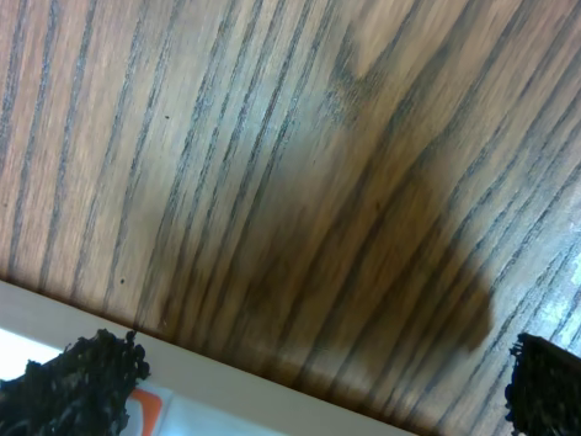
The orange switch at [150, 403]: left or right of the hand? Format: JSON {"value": "left"}
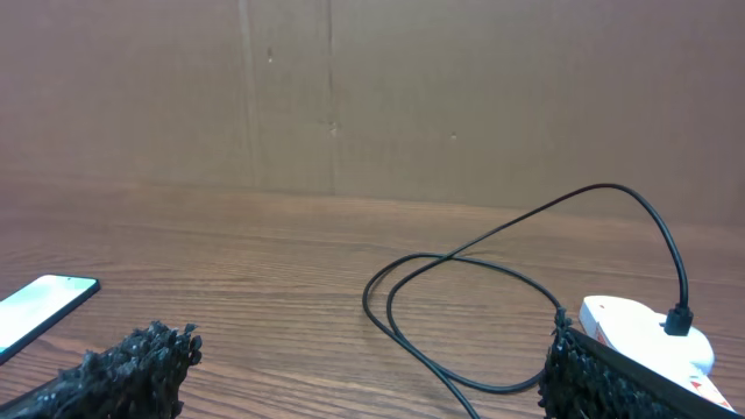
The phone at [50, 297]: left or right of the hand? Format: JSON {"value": "left"}
